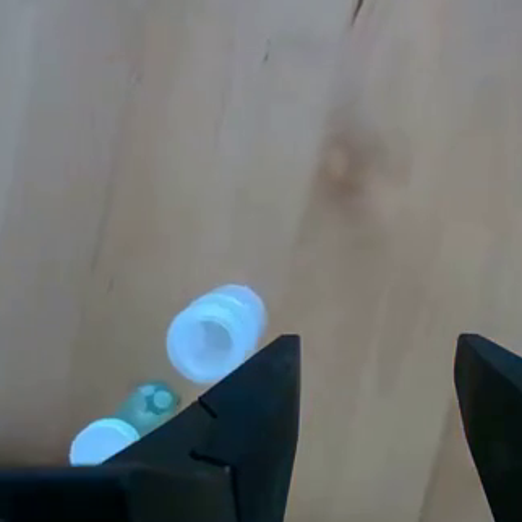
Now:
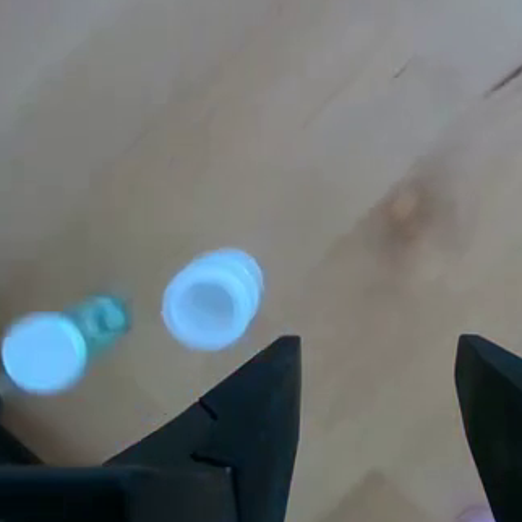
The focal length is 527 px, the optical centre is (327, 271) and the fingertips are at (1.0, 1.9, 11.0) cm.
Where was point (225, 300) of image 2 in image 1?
[217, 327]
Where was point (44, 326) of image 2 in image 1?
[92, 430]
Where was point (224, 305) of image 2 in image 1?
[218, 332]
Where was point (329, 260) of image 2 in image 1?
[303, 247]
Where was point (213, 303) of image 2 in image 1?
[209, 336]
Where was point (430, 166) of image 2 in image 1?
[340, 119]
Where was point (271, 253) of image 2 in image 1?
[253, 272]
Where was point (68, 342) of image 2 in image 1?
[118, 432]
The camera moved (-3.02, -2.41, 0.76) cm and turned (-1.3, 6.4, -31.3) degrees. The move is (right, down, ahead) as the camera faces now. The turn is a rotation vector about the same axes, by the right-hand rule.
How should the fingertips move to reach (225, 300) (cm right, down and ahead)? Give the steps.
Same point in image 1: (217, 327)
Lens distortion: small
With the camera's turn undone = (217, 327) rotated by (1.3, -6.4, 31.3) degrees = (146, 234)
Parallax in x = 146 - 225 = -79 px
Pixels from centre = 146 - 327 = -181 px
Depth = (focal length × move right - pixels from centre × move ahead) / parallax = (527 × (-3.02) - (-181) × 0.76) / (-79) = (-1591.54 - (-137.56)) / (-79) = -1453.98 / (-79) = 18.4 cm
Right of the camera = (x - centre x) × depth / focal length = (225 - 327) × 18.4 / 527 = -3.6 cm
Down from the camera = (y - centre y) × depth / focal length = (300 - 271) × 18.4 / 527 = 1.0 cm
Offset = (right, down, depth) - fingertips = (-3.6, 1.0, 18.4) - (1.0, 1.9, 11.0) = (-4.6, -0.9, 7.4) cm
Is that point where the fingertips would close? no
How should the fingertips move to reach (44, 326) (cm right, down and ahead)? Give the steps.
Same point in image 1: (92, 430)
Lens distortion: small
With the camera's turn undone = (92, 430) rotated by (1.3, -6.4, 31.3) degrees = (-29, 258)
Parallax in x = -29 - 44 = -73 px
Pixels from centre = -29 - 327 = -356 px
Depth = (focal length × move right - pixels from centre × move ahead) / parallax = (527 × (-3.02) - (-356) × 0.76) / (-73) = (-1591.54 - (-270.56)) / (-73) = -1320.98 / (-73) = 18.1 cm
Right of the camera = (x - centre x) × depth / focal length = (44 - 327) × 18.1 / 527 = -9.7 cm
Down from the camera = (y - centre y) × depth / focal length = (326 - 271) × 18.1 / 527 = 1.9 cm
Offset = (right, down, depth) - fingertips = (-9.7, 1.9, 18.1) - (1.0, 1.9, 11.0) = (-10.7, 0.0, 7.1) cm
Is that point where the fingertips would close? no
